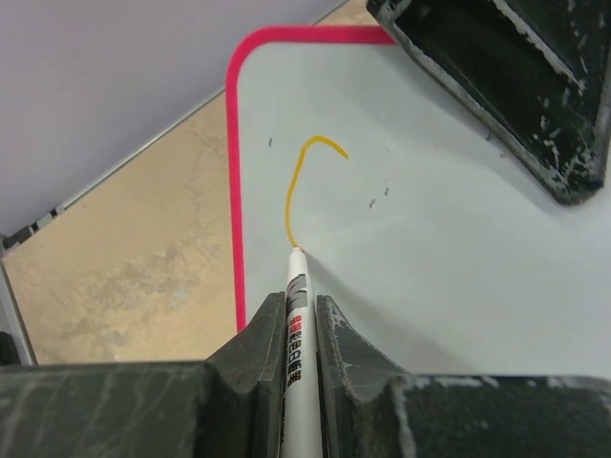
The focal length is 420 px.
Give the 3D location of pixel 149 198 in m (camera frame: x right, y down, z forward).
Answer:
(-0.188, -0.036, 0.500)

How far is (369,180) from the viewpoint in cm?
16.3

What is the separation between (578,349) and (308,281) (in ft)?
0.313

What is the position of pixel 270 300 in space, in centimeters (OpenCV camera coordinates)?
(-1.1, 2.3, 13.5)

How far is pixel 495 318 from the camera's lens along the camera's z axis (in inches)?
5.93

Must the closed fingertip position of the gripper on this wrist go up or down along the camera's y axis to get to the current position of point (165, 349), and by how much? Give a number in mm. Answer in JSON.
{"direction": "down", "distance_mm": 82}

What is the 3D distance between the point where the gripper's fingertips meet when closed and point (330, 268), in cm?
3.7

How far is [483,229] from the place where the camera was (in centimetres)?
14.6

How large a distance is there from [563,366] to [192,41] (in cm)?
59.5

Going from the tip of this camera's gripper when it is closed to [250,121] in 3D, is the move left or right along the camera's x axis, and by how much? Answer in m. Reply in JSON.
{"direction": "left", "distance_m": 0.023}

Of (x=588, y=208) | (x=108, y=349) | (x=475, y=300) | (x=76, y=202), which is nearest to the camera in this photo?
(x=588, y=208)

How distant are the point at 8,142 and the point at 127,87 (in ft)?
0.528

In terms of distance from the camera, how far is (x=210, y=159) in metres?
0.511

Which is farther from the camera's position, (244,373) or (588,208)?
(588,208)

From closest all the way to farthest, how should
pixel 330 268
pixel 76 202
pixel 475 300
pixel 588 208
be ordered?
pixel 588 208
pixel 475 300
pixel 330 268
pixel 76 202

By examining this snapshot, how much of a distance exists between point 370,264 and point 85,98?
516mm

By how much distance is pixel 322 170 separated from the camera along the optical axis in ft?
0.568

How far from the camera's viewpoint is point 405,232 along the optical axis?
0.525 ft

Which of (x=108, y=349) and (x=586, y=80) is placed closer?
(x=586, y=80)

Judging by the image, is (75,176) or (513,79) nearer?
(513,79)

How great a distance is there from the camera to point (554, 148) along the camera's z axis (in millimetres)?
123

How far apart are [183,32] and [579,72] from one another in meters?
0.567

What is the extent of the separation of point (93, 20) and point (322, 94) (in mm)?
466

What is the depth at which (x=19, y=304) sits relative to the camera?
458 millimetres

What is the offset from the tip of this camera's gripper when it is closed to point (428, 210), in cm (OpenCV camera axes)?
(4.6, -3.5, 0.6)

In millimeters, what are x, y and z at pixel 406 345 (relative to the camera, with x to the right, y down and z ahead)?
(42, 49, 171)

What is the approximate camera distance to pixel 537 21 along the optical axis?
11.1 centimetres
